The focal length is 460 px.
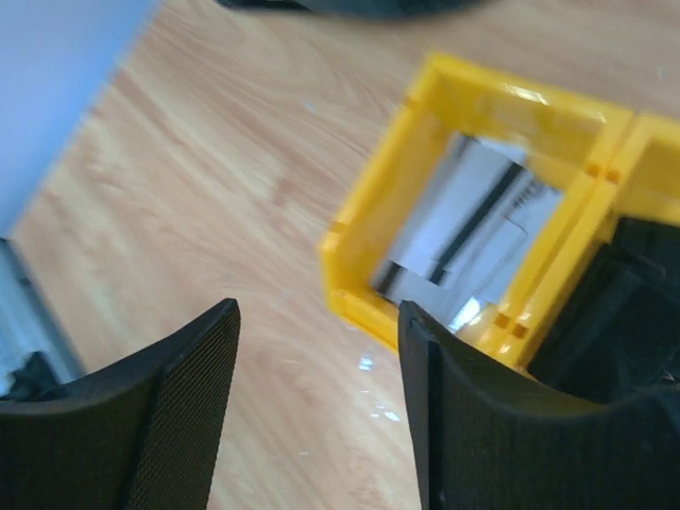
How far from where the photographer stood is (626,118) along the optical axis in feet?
0.734

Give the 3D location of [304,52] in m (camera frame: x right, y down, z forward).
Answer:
(-0.033, -0.189, 0.424)

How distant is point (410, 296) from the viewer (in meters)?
0.326

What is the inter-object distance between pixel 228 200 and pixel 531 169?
0.868ft

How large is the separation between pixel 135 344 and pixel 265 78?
29.1cm

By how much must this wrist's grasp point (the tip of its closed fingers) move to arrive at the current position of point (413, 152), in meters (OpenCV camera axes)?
(0.055, -0.086, 0.151)

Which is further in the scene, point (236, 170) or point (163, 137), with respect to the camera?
point (163, 137)

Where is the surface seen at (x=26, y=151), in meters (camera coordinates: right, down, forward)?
(-0.398, -0.131, 0.572)

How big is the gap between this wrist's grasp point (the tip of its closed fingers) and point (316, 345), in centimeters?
22.0

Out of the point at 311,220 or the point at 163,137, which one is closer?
the point at 311,220

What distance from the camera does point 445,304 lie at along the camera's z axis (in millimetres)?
314

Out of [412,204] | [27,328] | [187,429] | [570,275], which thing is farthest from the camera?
[27,328]

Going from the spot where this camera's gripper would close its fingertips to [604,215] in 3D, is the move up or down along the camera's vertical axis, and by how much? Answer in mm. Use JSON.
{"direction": "up", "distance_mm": 38}

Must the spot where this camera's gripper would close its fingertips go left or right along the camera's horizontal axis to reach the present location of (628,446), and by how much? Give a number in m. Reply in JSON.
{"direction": "right", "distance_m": 0.031}

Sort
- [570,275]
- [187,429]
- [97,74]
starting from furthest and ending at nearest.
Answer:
[97,74] > [570,275] > [187,429]

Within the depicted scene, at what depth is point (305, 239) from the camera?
38.6cm

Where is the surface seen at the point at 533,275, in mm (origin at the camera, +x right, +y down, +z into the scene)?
(97, 10, 229)

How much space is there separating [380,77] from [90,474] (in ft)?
1.231

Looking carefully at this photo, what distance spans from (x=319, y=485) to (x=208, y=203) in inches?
10.56

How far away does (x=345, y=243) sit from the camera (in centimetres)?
29.2

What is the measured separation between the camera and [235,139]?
44.3 centimetres

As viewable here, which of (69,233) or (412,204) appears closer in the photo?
(412,204)

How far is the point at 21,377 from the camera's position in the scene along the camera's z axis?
492 mm

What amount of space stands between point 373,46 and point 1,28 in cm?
40.7

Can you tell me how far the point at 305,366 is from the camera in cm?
36.3

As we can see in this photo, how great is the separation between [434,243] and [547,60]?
6.07 inches

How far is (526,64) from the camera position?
0.330m
